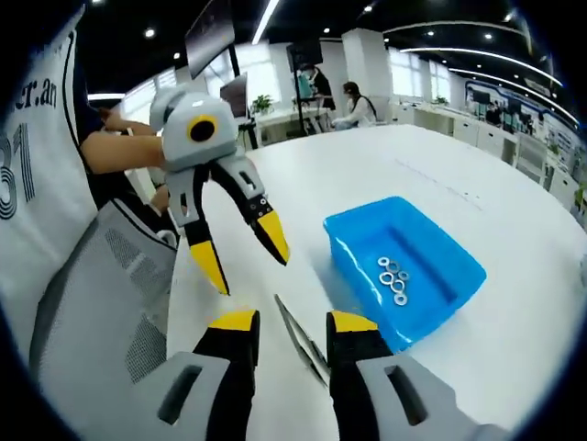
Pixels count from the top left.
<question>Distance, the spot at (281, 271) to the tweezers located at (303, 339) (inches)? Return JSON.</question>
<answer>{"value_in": 3.9}</answer>
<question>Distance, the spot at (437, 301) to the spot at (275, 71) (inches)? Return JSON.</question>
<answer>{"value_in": 182.5}</answer>
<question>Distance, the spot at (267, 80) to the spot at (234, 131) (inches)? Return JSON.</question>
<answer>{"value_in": 174.5}</answer>
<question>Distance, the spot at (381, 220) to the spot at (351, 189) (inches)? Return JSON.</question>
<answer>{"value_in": 5.6}</answer>
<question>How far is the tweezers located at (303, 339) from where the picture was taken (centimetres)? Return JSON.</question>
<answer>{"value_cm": 17.0}</answer>
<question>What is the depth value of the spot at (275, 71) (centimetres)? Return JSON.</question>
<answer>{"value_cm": 323.9}</answer>
